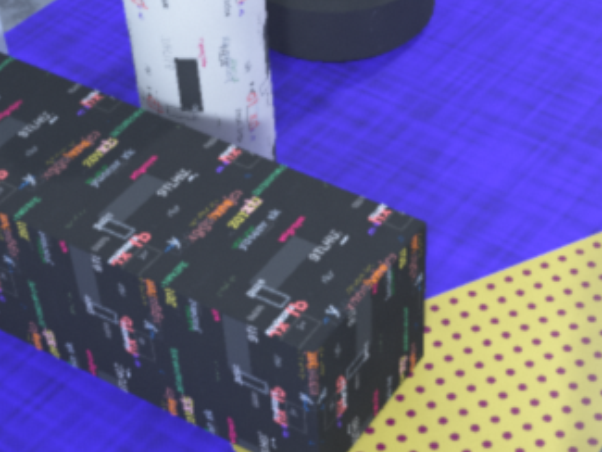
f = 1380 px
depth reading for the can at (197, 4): 51 centimetres
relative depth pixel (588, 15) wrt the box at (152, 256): 22 centimetres
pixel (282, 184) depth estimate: 49 centimetres
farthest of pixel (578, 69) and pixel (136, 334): pixel (578, 69)
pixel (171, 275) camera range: 46 centimetres
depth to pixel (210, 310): 45 centimetres
